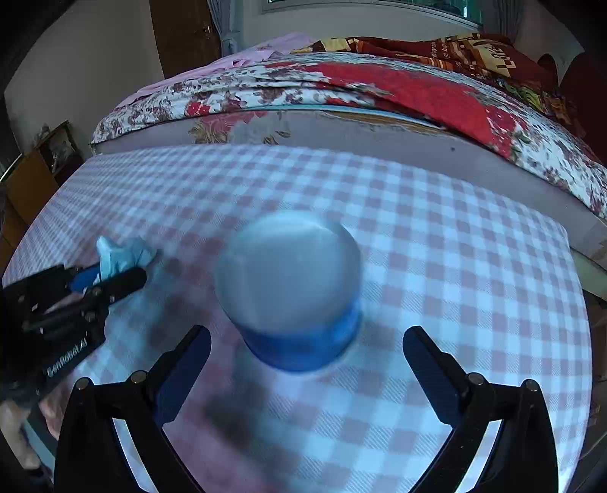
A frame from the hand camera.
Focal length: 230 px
nearer the camera? pixel <420, 96> or pixel <264, 266>
Pretty sure it's pixel <264, 266>.
please estimate depth for the blue cup at <292, 288>
Answer in m.
Depth: 0.100 meters.
From the camera, how far is pixel <131, 226>, in m?
Looks like 0.213 meters.
Of pixel <392, 369> and pixel <192, 202>, which has the smaller depth?
Pixel <392, 369> is in front.
How far into the scene is pixel <212, 435>, counting from the camera, in m?
Pixel <212, 435> sits about 0.098 meters away.
